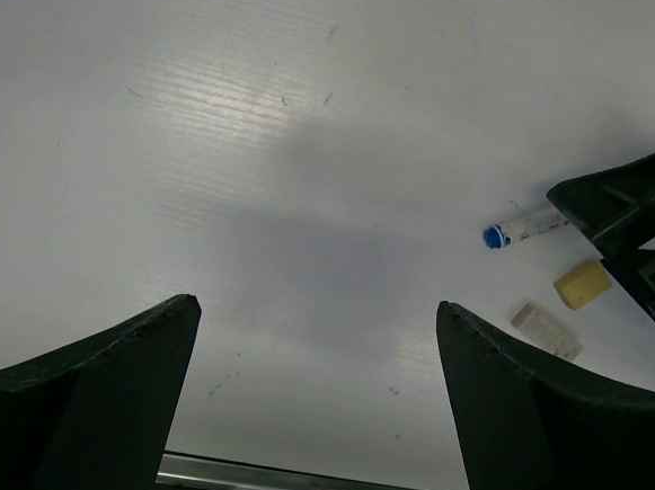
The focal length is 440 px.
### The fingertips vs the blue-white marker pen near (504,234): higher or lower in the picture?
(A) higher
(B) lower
(B) lower

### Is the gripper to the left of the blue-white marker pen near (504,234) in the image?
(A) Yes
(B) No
(A) Yes

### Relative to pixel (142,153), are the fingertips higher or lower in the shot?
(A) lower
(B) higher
(A) lower

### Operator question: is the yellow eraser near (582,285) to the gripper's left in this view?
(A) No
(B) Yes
(A) No

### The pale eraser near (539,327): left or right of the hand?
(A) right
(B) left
(A) right

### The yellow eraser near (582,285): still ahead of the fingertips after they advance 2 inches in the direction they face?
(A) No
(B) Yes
(B) Yes

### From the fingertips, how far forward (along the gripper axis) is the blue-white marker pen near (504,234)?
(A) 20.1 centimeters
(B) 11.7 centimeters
(B) 11.7 centimeters

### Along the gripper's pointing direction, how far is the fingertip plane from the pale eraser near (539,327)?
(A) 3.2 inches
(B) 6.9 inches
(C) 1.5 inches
(A) 3.2 inches

